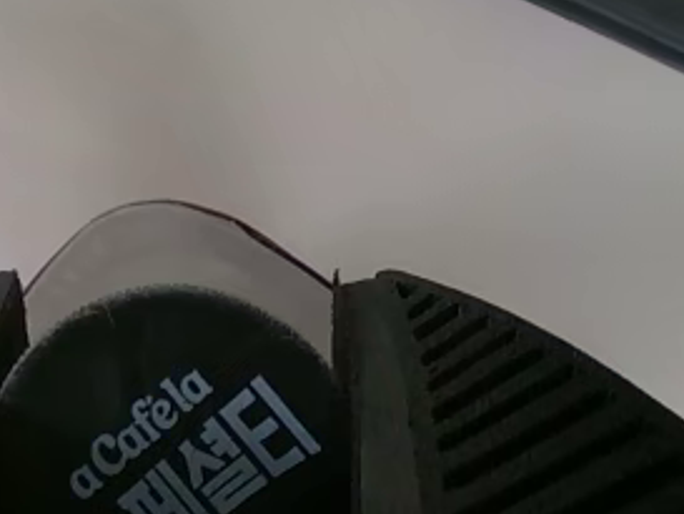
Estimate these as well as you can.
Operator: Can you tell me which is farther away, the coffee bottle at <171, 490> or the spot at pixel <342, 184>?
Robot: The spot at pixel <342, 184> is the farther one.
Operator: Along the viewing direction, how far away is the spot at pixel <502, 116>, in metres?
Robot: I'd estimate 0.32 m.
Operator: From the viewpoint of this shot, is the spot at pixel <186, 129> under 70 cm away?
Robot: yes
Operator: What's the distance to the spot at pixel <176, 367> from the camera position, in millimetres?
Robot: 94 mm or so.
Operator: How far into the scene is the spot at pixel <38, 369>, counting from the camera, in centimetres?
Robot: The depth is 9 cm.
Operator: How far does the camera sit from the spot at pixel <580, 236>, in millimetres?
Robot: Estimated at 314 mm.
